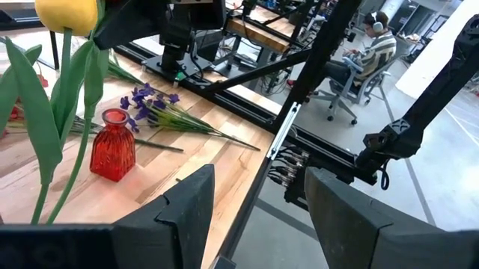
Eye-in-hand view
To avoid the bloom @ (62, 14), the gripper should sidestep right.
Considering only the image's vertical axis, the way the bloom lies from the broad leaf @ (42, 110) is up.
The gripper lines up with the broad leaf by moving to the left.
